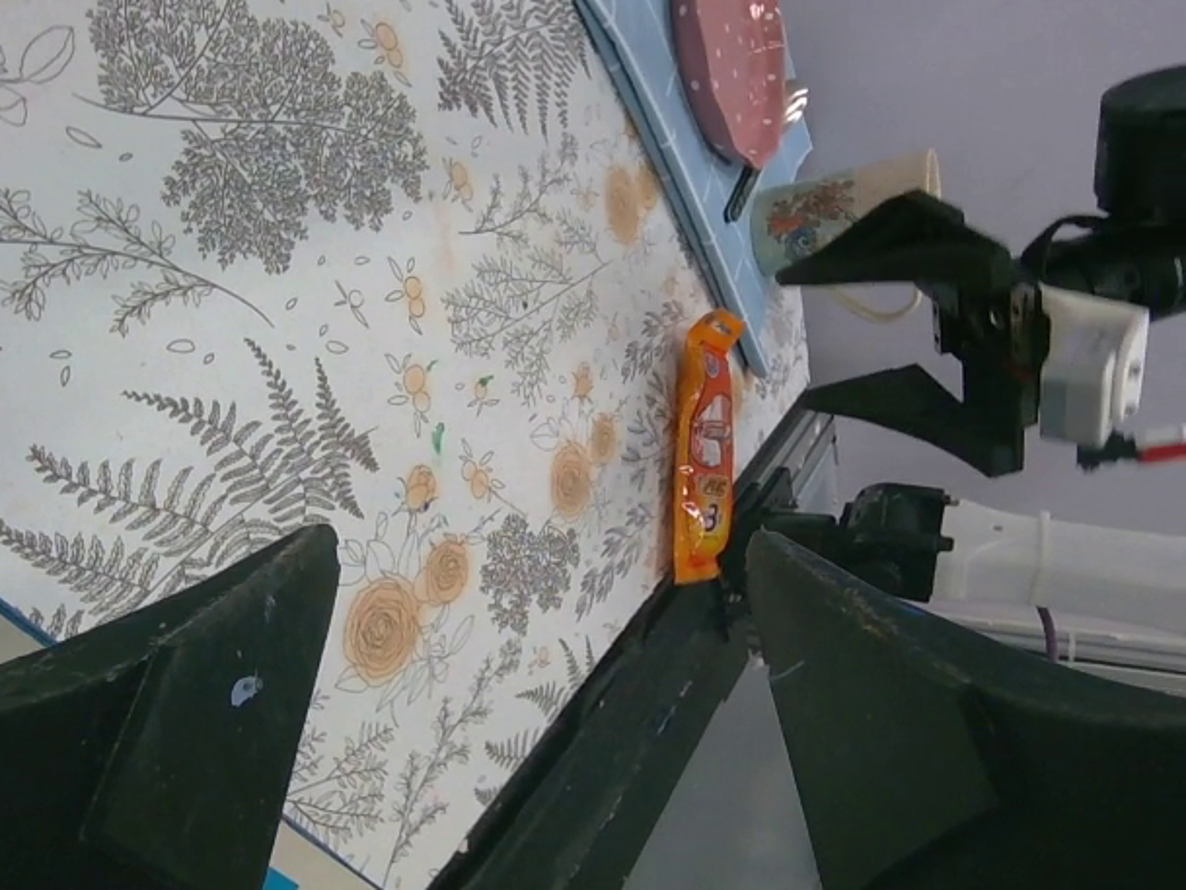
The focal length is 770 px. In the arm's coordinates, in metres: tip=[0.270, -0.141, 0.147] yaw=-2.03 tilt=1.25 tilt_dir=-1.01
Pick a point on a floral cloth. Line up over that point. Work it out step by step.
Floral cloth: at (300, 252)
Where the gripper would land: (161, 527)
Error right in the image ≈ 0.043 m
Error up in the image ≈ 0.093 m
Image right, in the arm's axes = (cos(yaw), sin(yaw)) = (cos(-2.03), sin(-2.03)) = (-0.443, -0.896)
Image up, in the arm's axes = (-sin(yaw), cos(yaw)) = (0.896, -0.443)
Move = error right × image right + error up × image up = 0.043 × (-0.443, -0.896) + 0.093 × (0.896, -0.443) = (0.064, -0.080) m
New position = tip + move = (0.270, -0.141) + (0.064, -0.080) = (0.334, -0.221) m
Length of the move = √(0.064² + (-0.080)²) = 0.102 m
Already lined up (within 0.02 m)? 0.102 ≥ 0.02, so no
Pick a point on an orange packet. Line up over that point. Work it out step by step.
Orange packet: at (704, 396)
Where the gripper would land: (161, 527)
Error right in the image ≈ 0.356 m
Error up in the image ≈ 0.078 m
Image right, in the arm's axes = (cos(yaw), sin(yaw)) = (cos(-2.03), sin(-2.03)) = (-0.443, -0.896)
Image up, in the arm's axes = (-sin(yaw), cos(yaw)) = (0.896, -0.443)
Move = error right × image right + error up × image up = 0.356 × (-0.443, -0.896) + 0.078 × (0.896, -0.443) = (-0.088, -0.354) m
New position = tip + move = (0.270, -0.141) + (-0.088, -0.354) = (0.182, -0.495) m
Length of the move = √((-0.088)² + (-0.354)²) = 0.365 m
Already lined up (within 0.02 m)? 0.365 ≥ 0.02, so no
